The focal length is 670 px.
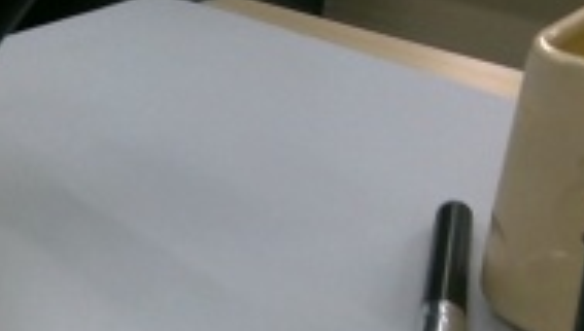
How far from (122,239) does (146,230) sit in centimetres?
1.3

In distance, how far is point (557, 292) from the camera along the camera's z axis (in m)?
0.240

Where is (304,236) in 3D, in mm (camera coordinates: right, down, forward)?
(5, 33, 314)

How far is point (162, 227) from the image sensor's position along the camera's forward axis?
317mm

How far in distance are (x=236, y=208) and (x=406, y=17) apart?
1.472m

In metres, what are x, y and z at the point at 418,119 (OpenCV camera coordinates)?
(0.075, -0.028, 0.423)

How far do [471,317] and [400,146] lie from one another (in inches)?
5.49

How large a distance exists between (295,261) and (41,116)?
0.708 ft

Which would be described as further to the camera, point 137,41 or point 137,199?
point 137,41

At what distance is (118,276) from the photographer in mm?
283

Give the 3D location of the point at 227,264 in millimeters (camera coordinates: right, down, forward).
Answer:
(-29, 44, 294)

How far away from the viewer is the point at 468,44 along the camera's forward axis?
5.421 ft

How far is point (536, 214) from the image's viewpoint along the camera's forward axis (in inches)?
9.25

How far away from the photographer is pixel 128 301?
269mm

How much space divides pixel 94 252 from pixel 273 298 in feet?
0.282

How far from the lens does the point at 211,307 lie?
269 millimetres

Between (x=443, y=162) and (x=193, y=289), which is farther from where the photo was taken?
(x=443, y=162)

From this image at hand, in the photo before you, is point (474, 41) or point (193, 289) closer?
point (193, 289)

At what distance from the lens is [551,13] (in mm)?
1505

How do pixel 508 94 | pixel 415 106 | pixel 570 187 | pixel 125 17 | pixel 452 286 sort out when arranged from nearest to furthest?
pixel 570 187 < pixel 452 286 < pixel 415 106 < pixel 508 94 < pixel 125 17

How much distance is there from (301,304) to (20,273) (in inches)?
4.86

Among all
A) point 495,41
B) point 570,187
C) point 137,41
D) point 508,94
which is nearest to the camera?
point 570,187

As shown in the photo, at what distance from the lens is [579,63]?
0.210 m
